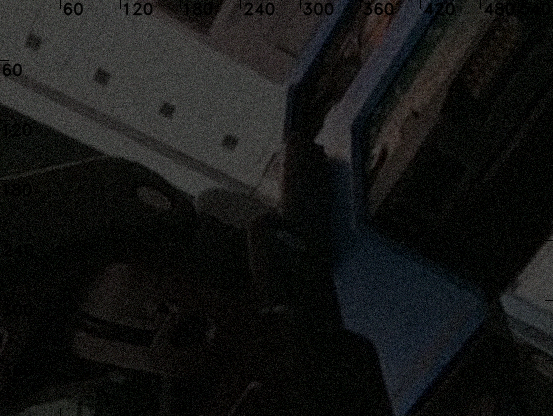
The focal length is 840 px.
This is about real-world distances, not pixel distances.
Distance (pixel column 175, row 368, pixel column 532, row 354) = 0.058 m
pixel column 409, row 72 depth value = 0.151 m
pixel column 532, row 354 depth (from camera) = 0.131 m
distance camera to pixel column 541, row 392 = 0.120 m
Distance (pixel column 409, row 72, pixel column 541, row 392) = 0.062 m
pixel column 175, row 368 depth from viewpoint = 0.111 m
